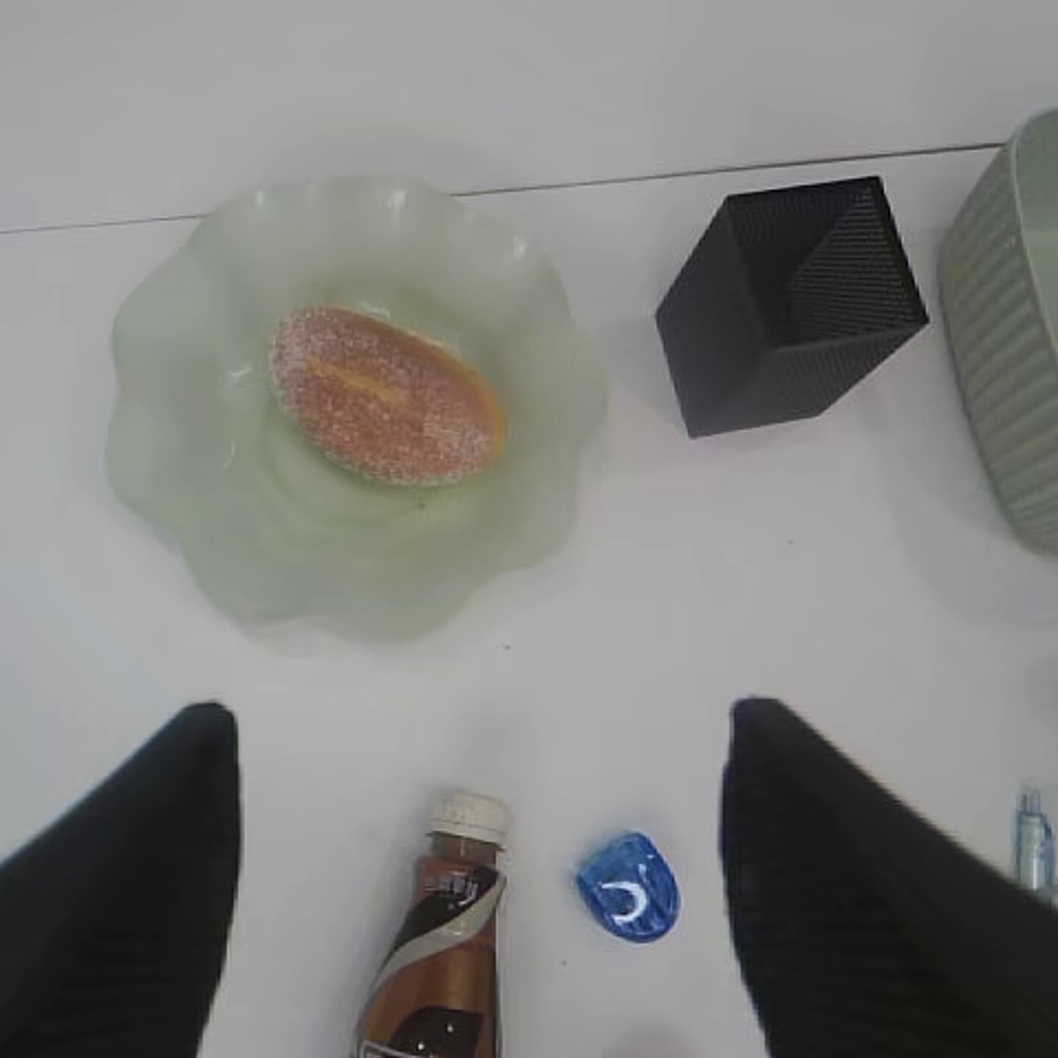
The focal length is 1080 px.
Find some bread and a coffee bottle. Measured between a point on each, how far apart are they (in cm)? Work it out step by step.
Bread: at (389, 406), depth: about 46.6 cm
Coffee bottle: at (433, 1008), depth: about 40.5 cm
Difference across the image: about 22.9 cm
Depth difference = 46.6 - 40.5 = 6.1 cm
Straight-line distance = sqrt(difference across the image^2 + depth difference^2) = sqrt(22.9^2 + 6.1^2) = 23.7 cm
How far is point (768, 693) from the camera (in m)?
0.51
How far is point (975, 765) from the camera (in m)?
0.51
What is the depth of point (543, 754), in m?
0.49
